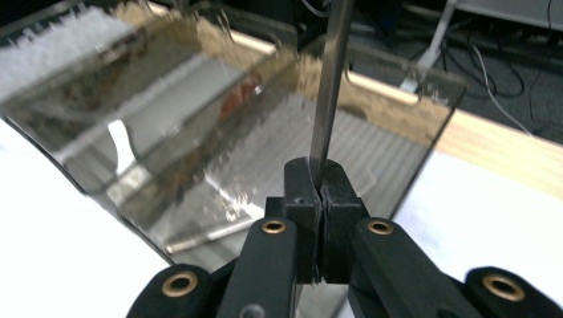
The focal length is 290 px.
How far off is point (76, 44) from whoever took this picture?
43.6 cm

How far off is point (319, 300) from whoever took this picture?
21.8 cm

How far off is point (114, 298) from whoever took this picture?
23.2 cm

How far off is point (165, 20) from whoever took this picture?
37.4 cm

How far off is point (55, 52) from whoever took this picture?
42.0 cm

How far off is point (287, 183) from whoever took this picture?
8.7 cm

